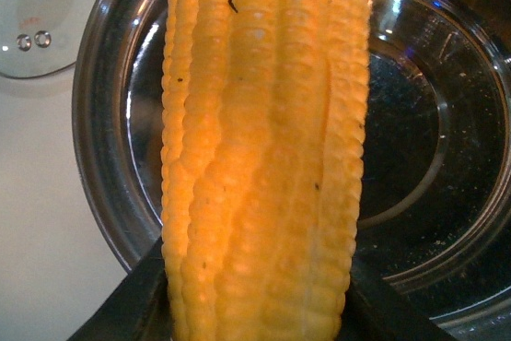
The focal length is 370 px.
the corn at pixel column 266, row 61 sideways distance from gripper: Right: 2 millimeters
depth at the corn: 72 millimeters
